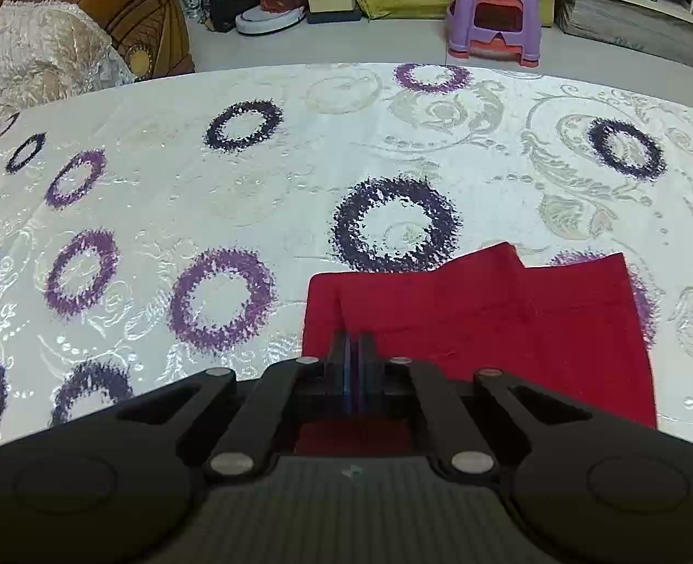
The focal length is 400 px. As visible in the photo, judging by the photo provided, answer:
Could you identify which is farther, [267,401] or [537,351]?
[537,351]

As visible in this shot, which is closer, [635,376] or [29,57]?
[635,376]

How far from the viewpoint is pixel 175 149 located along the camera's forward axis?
279mm

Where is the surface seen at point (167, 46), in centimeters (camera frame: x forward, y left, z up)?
(102.0, 56.2, 71.7)

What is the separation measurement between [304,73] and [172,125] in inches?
4.69

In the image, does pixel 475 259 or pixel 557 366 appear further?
pixel 475 259

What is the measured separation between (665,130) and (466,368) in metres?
0.262

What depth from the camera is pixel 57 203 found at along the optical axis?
273mm

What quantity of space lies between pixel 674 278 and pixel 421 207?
156 mm

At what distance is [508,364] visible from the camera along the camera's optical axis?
0.157 meters

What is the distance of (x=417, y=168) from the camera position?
23.6 cm

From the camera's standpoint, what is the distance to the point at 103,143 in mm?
305

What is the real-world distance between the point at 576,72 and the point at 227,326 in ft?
4.357

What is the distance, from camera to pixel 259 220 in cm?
23.1

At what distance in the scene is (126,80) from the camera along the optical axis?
2.921 feet

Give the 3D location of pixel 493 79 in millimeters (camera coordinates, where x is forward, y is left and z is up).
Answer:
(277, -115, 157)

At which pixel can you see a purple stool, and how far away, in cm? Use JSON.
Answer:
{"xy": [495, 11], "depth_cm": 93.6}

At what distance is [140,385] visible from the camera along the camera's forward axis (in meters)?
0.187
